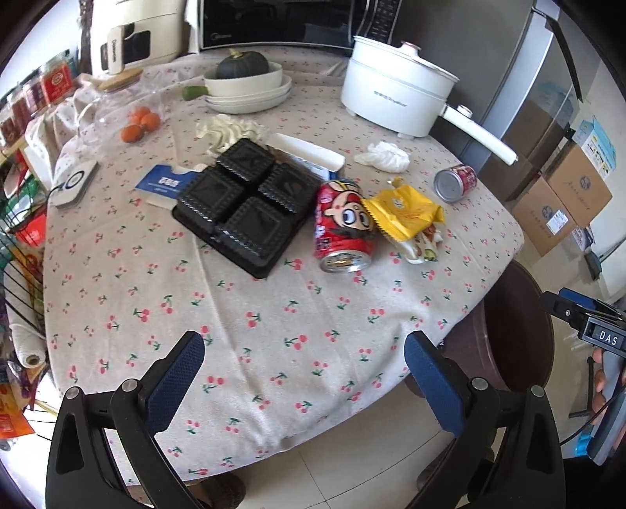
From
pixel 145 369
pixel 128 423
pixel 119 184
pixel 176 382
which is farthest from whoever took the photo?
pixel 119 184

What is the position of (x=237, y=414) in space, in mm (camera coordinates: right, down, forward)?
(-54, 119, 157)

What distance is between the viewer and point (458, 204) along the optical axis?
0.334 meters

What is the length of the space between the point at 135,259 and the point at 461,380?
0.919 ft

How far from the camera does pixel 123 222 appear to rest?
22.7 cm

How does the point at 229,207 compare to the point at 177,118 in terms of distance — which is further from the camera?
the point at 177,118

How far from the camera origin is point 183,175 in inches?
9.67

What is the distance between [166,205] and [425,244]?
0.991 ft

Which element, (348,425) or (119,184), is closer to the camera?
(119,184)

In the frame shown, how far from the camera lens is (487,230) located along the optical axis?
1.032ft

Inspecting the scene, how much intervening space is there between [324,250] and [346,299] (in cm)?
5.4

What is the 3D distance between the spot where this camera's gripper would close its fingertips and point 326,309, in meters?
0.089

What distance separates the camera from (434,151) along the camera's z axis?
42.9 cm

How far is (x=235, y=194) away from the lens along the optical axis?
0.672ft

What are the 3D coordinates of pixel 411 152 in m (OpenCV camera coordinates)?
(0.201, -0.214, 0.395)

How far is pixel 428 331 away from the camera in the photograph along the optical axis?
20.8 cm

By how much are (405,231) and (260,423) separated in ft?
0.664

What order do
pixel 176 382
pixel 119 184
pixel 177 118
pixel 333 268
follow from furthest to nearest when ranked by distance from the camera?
1. pixel 177 118
2. pixel 119 184
3. pixel 333 268
4. pixel 176 382

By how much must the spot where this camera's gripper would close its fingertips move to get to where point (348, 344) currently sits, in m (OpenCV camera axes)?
(0.037, 0.036, 0.071)

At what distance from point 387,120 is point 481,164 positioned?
0.322m

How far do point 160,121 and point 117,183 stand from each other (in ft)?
0.568

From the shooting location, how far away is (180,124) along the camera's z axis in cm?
34.3

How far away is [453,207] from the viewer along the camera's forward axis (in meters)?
0.324

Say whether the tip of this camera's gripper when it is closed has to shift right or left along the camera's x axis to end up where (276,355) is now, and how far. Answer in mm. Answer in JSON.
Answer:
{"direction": "left", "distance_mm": 25}

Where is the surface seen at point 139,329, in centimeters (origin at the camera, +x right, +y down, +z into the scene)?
(-15.2, 5.9, 17.5)

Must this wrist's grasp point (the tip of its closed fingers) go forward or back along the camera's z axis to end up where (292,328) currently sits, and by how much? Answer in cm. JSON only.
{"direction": "forward", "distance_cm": 7.2}
